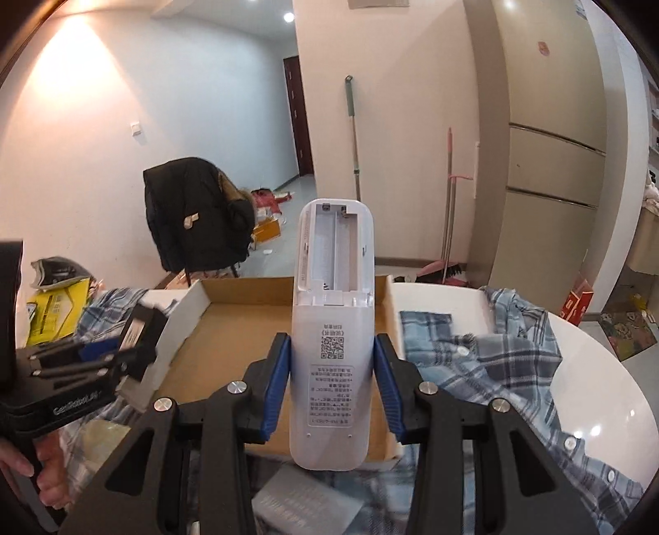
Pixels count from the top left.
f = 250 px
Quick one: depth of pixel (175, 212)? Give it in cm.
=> Close to 117.5 cm.
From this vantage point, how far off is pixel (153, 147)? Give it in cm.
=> 145.6 cm from the camera.
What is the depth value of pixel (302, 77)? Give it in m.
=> It's about 1.097 m away.
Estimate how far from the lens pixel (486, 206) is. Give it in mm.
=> Estimated at 1032 mm.
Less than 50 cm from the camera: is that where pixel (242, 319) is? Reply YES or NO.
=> YES
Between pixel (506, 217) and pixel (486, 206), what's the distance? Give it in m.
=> Approximately 0.261 m.
